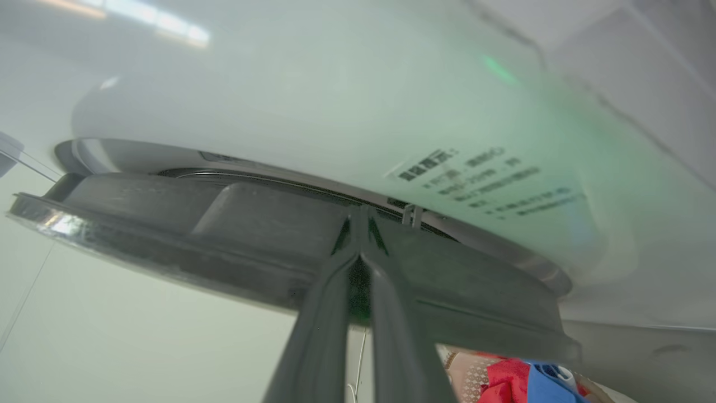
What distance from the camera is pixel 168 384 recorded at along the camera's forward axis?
46.6 centimetres

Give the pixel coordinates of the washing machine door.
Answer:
[168,224]

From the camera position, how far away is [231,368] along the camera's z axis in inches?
19.02

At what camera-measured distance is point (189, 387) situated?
0.468 metres
